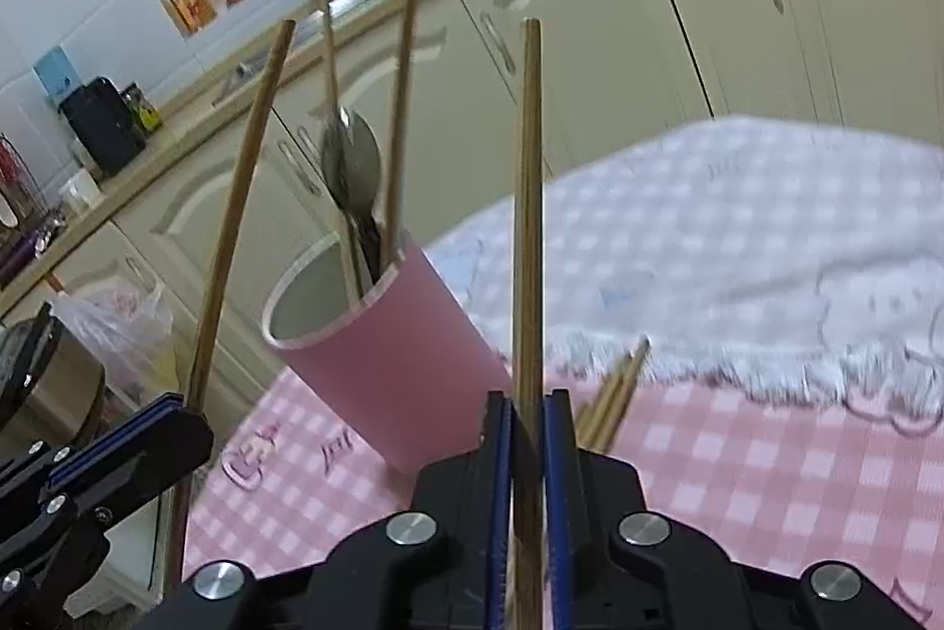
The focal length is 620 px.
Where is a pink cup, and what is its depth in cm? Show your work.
Location: (402, 367)
Edge pixels: (331, 407), (448, 290)
Size in the image = sqrt((448 - 331)^2 + (407 - 290)^2) = 165 px
Physical size: about 7.4 cm
Depth = focal length * physical size / size in the image = 620 * 7.4 / 165 = 27.8 cm
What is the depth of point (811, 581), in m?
0.07
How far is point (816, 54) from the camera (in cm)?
94.9
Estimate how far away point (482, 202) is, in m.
1.37
